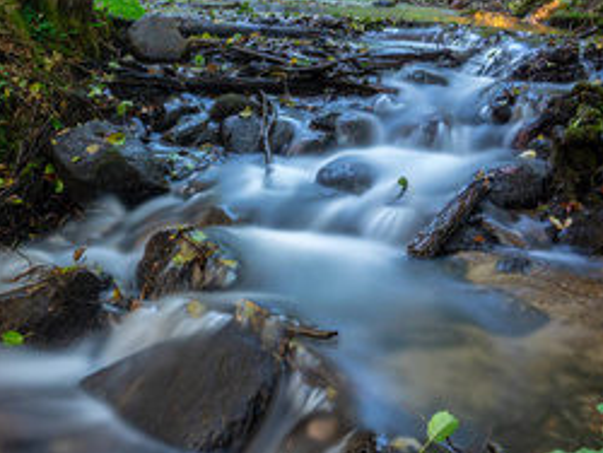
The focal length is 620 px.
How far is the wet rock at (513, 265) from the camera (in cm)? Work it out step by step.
Opposite edges: (495, 263), (532, 263)
Physical size ≈ 26.4 cm
Size in the image = 532 - 495 = 37 px
Depth = focal length × physical size / size in the image = 620 × 26.4 / 37 = 442.4 cm
